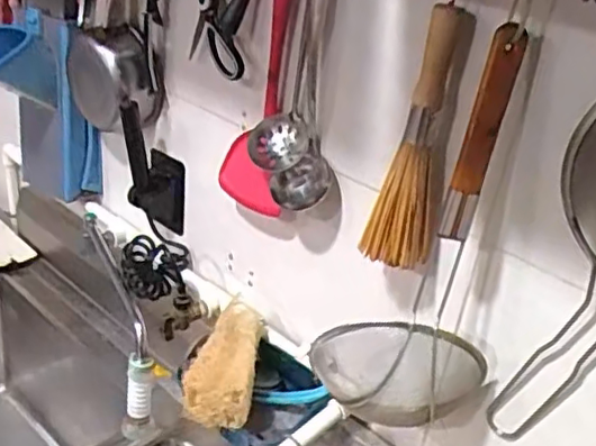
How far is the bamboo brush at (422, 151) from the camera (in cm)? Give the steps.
Edges: (468, 13), (388, 265)
Actual span parallel to the image plane ≈ 24.9 cm
Span in pixels = √((468 - 388)² + (265 - 13)²) = 264 px
Focal length ≈ 690 px
Depth = focal length × actual span / span in pixels = 690 × 24.9 / 264 = 65.1 cm
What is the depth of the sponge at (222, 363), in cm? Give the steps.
Edges: (234, 298), (211, 428)
Actual span parallel to the image plane ≈ 16.4 cm
Span in pixels = √((234 - 211)² + (428 - 298)²) = 132 px
Depth = focal length × actual span / span in pixels = 690 × 16.4 / 132 = 85.7 cm
